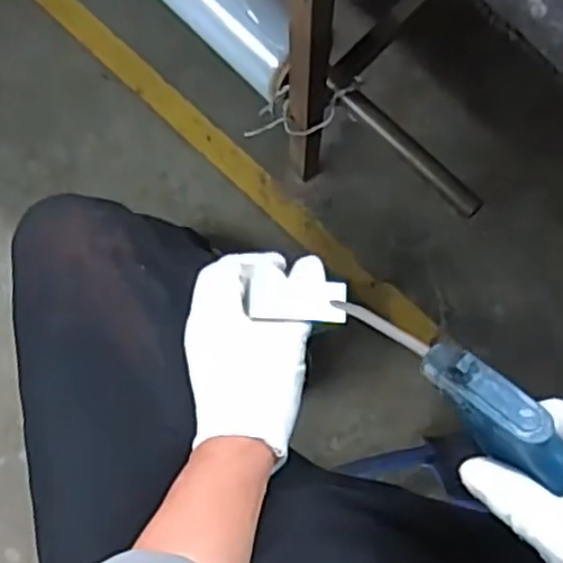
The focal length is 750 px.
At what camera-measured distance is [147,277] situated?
0.492 meters

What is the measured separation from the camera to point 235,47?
0.804 m

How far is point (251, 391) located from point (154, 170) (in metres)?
0.589

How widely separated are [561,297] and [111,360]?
68.2 centimetres

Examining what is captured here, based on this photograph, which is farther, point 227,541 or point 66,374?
point 66,374

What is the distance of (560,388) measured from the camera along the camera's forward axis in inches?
35.25

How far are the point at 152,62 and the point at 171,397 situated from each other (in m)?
0.674

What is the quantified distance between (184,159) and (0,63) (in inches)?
10.57

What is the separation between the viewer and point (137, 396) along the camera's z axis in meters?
0.443

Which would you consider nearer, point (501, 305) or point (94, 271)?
point (94, 271)

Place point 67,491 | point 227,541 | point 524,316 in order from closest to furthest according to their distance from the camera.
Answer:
point 227,541
point 67,491
point 524,316

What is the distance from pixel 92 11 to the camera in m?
1.000

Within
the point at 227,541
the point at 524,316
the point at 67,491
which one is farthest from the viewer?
the point at 524,316

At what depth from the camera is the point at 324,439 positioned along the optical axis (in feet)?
3.087

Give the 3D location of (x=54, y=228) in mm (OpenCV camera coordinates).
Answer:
(-151, -35, 502)

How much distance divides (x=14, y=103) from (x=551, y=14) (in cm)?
76.5

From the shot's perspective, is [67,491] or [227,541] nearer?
[227,541]

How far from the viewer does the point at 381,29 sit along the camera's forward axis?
82.7cm

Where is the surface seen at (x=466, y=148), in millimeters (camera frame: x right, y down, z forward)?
(238, -170, 958)

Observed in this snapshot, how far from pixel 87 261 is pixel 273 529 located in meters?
0.206

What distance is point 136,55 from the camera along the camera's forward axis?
989 millimetres

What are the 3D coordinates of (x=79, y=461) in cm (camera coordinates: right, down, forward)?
(-11.9, 10.6, 44.0)

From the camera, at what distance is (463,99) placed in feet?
3.112
